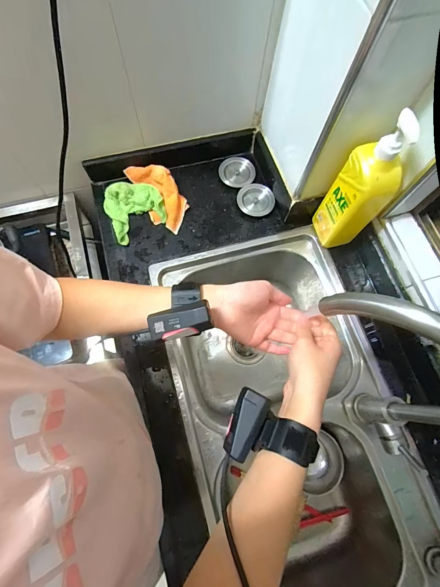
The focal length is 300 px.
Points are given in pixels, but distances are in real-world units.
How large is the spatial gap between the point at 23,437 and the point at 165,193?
544 millimetres

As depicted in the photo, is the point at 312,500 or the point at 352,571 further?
the point at 312,500

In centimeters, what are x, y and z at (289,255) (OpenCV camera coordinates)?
(15.9, -8.8, 67.7)

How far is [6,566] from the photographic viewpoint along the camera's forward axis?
0.155 m

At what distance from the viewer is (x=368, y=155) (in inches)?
18.84

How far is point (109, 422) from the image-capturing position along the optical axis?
0.323 m

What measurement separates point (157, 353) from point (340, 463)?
45.5 cm

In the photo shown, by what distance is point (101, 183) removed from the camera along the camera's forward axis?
0.684 metres

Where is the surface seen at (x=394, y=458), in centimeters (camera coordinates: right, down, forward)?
(31.3, 29.6, 53.2)

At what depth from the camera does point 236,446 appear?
30.4cm

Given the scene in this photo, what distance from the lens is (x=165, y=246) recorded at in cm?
64.5

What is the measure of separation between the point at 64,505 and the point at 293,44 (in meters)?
0.695

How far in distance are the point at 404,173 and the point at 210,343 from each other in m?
0.554

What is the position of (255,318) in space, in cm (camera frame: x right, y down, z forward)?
(4.7, 3.4, 39.2)

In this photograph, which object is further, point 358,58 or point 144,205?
point 144,205

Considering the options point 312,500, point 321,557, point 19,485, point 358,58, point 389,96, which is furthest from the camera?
point 312,500

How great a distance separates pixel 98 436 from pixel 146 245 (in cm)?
42.9

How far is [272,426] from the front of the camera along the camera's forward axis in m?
0.315

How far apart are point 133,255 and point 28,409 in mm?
446

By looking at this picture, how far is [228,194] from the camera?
69.2 cm

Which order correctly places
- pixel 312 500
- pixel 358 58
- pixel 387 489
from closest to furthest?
pixel 358 58
pixel 387 489
pixel 312 500

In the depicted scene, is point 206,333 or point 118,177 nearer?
point 118,177

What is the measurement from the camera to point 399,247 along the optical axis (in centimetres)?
58.0
